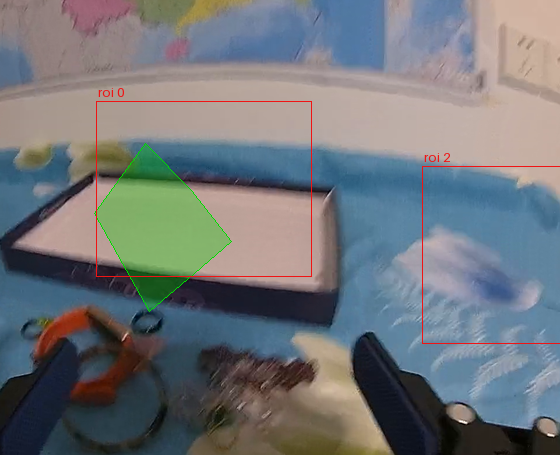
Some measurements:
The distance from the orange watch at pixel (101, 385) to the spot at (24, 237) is 20.5 cm.
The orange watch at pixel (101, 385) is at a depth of 16.9 cm.
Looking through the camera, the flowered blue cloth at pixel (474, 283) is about 29.8 cm away.
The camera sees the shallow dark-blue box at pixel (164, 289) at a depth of 24.5 cm.
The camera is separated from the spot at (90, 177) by 39.9 cm.
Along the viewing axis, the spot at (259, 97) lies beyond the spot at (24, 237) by 17.2 cm.
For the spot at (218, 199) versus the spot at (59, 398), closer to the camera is the spot at (59, 398).
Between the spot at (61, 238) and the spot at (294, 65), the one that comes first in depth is the spot at (61, 238).
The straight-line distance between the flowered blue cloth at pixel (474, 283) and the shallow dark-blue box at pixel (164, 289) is 27.2 cm.
